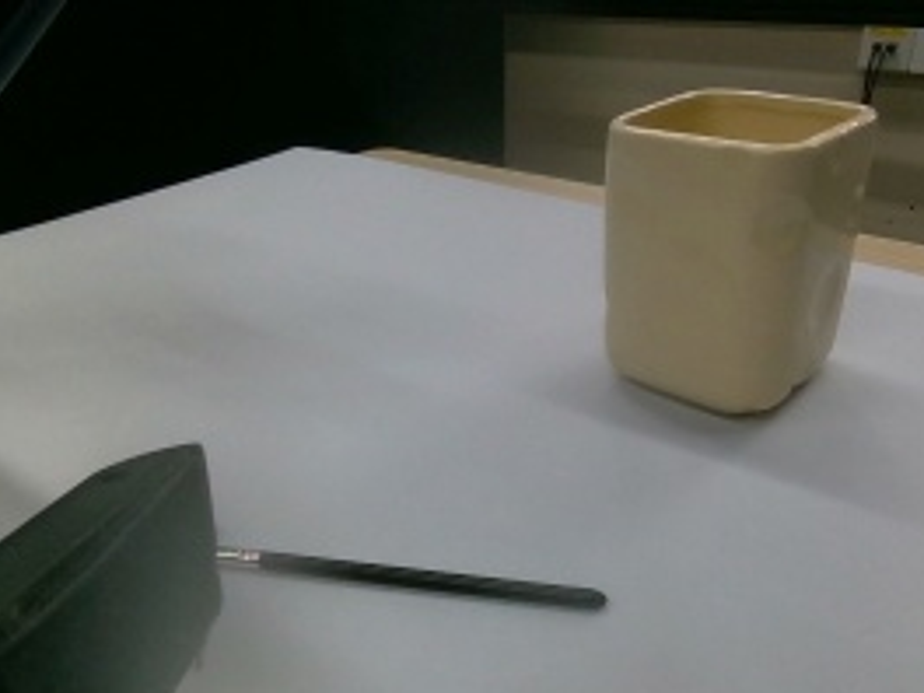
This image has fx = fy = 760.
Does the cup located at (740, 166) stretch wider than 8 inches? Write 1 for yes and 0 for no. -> 0
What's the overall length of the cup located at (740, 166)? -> It's about 0.134 meters long.
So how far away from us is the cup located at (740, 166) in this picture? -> Approximately 0.252 meters.
